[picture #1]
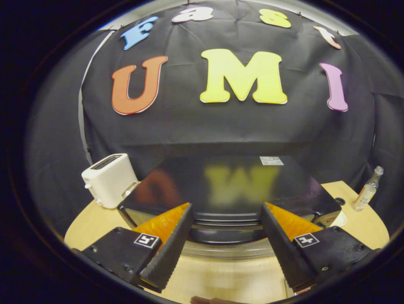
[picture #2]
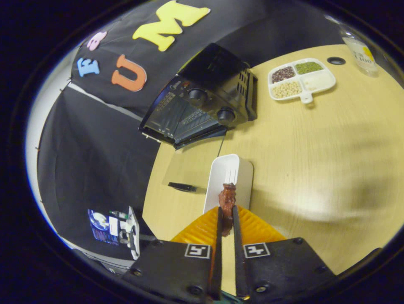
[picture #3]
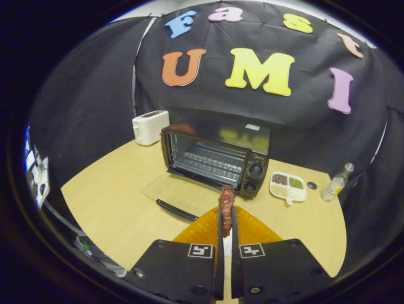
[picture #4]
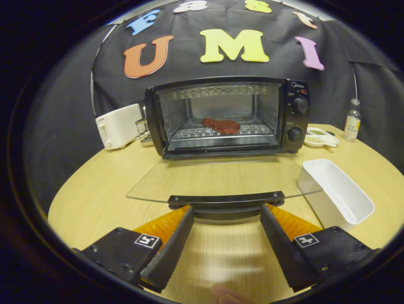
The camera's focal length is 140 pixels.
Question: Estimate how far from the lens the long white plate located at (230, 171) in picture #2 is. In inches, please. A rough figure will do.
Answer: The long white plate located at (230, 171) in picture #2 is at a depth of 11 inches.

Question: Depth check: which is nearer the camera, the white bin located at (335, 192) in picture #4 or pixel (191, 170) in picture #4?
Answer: The white bin located at (335, 192) in picture #4 and pixel (191, 170) in picture #4 differ in depth, and the closer of them is the white bin located at (335, 192) in picture #4.

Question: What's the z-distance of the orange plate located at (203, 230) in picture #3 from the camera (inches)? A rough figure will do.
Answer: The range from the camera to the orange plate located at (203, 230) in picture #3 is 3 inches.

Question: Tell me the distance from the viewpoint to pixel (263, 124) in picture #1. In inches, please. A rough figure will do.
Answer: The camera sees pixel (263, 124) in picture #1 at a depth of 18 inches.

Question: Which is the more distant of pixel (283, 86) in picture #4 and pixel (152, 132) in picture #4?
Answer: Comparing how far pixel (283, 86) in picture #4 and pixel (152, 132) in picture #4 are from the camera, the farther is pixel (152, 132) in picture #4.

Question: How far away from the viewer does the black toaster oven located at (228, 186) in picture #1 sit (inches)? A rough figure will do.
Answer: Along the camera's viewing axis, the black toaster oven located at (228, 186) in picture #1 is 8 inches out.

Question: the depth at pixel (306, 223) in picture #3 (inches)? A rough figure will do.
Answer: In camera coordinates, pixel (306, 223) in picture #3 has a depth of 11 inches.

